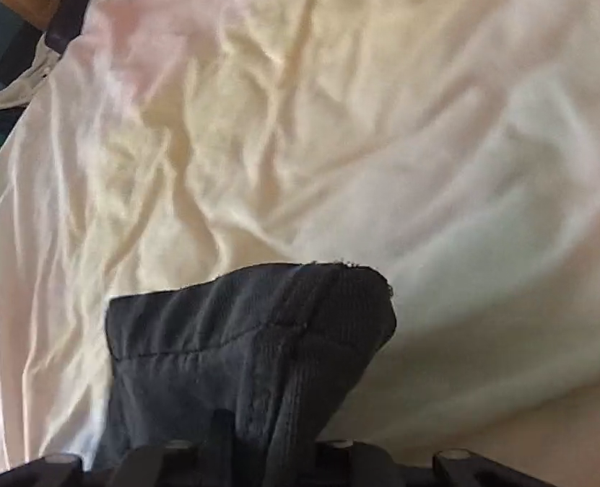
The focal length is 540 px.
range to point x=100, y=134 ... 44.8 centimetres
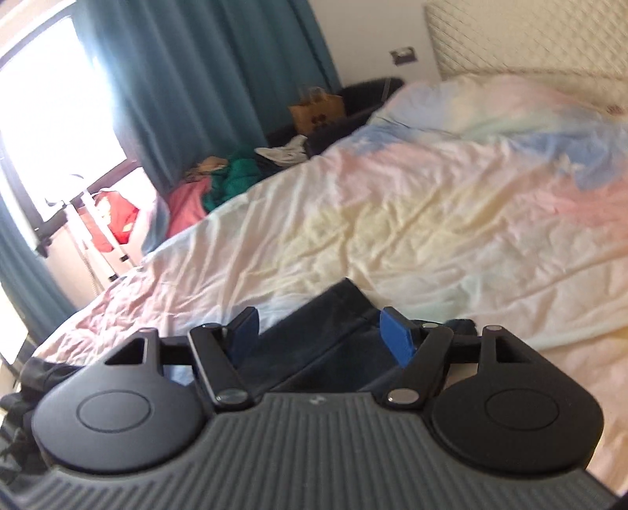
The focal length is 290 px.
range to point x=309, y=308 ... 35.5 centimetres
